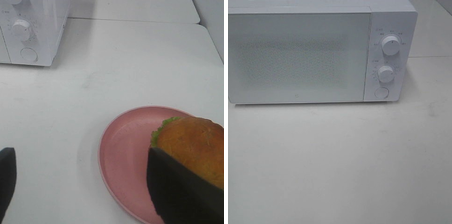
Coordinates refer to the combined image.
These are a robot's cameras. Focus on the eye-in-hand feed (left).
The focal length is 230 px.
<question>from the fingertips, is the burger at pixel column 194, row 150 under 100 mm away
A) No
B) Yes</question>
<answer>A) No</answer>
<question>Work out how far the gripper fingertips are from the pink plate at pixel column 129, row 154.
A) 156 mm
B) 275 mm
C) 484 mm</question>
<answer>B) 275 mm</answer>
